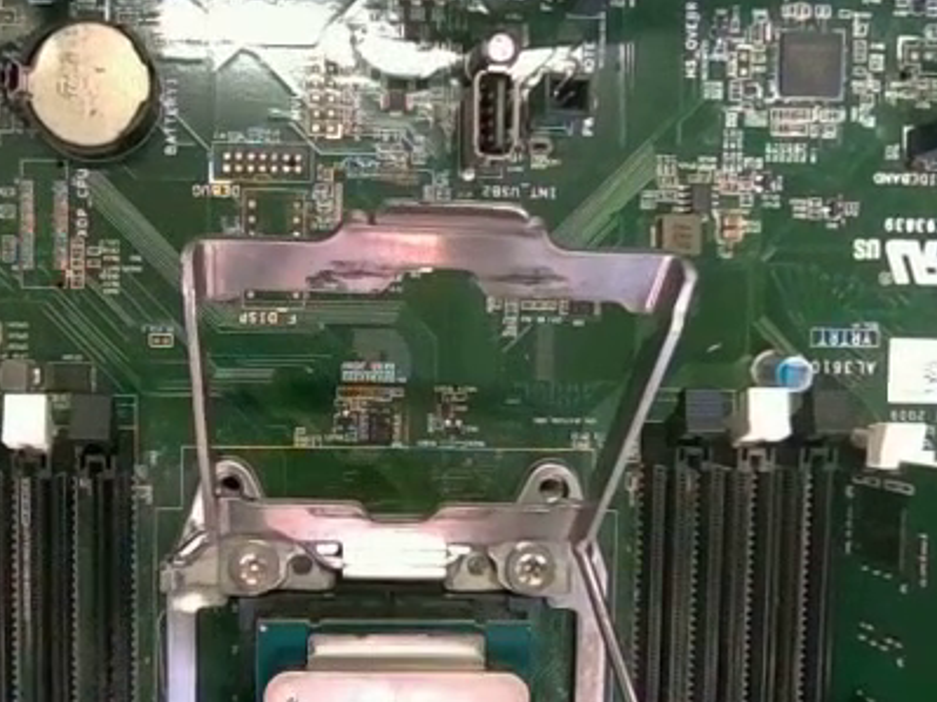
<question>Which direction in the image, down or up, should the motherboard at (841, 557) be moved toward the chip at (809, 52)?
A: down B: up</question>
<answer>B</answer>
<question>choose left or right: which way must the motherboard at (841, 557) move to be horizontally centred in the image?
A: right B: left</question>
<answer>B</answer>
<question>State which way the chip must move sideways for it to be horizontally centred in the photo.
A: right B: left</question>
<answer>B</answer>
